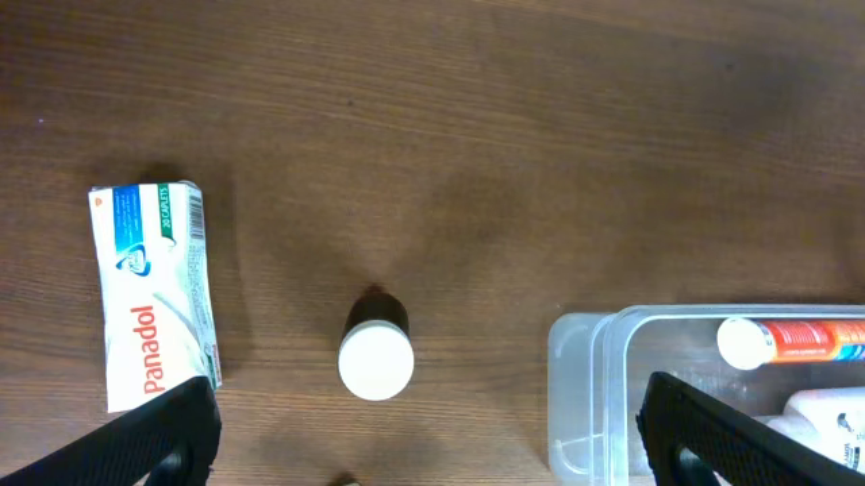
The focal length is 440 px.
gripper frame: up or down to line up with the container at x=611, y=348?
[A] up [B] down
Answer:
[B] down
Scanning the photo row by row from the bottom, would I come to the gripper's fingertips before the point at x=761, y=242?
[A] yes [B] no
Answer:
[A] yes
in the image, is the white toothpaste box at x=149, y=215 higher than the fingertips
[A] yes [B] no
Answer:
[A] yes
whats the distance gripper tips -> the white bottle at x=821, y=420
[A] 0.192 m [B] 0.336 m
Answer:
[B] 0.336 m
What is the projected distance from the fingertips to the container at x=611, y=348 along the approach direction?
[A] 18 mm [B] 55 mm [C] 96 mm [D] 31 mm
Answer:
[C] 96 mm
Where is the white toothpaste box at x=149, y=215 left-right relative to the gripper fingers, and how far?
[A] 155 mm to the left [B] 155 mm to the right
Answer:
[A] 155 mm to the left
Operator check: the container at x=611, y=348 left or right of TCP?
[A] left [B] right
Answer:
[B] right
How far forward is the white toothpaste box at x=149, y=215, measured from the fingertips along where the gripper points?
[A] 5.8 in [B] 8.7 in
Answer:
[A] 5.8 in
